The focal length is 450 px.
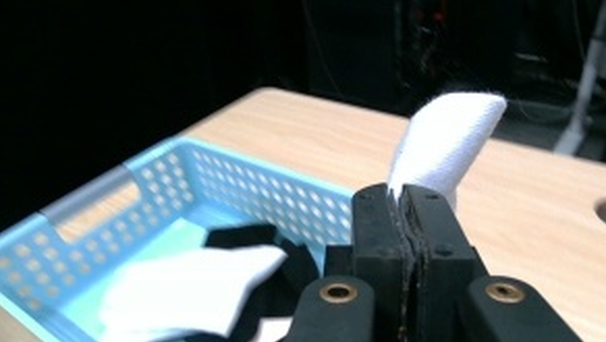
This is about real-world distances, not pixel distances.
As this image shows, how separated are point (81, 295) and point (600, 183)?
0.527m

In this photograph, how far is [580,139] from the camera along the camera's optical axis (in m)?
1.551

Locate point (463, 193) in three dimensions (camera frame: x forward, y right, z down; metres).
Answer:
(0.468, 0.173, 0.024)

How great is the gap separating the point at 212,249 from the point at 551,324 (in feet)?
1.185

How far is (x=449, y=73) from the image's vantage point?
6.808 ft

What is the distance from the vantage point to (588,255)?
14.71 inches

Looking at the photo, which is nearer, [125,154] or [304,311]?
[304,311]

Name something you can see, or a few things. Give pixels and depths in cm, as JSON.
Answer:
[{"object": "sock", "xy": [443, 139], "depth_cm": 12.0}]

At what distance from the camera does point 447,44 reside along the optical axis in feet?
6.718

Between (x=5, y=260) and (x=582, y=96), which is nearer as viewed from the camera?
(x=5, y=260)

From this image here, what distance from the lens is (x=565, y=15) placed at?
5.673 feet

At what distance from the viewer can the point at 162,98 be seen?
157.0 centimetres

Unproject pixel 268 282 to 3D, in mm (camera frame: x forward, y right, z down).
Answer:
(373, -27, 92)

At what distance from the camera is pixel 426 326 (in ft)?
0.246

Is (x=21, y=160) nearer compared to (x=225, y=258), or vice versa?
(x=225, y=258)

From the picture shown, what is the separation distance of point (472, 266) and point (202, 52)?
167.4 cm

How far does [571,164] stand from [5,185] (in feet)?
4.349

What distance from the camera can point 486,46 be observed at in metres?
1.790
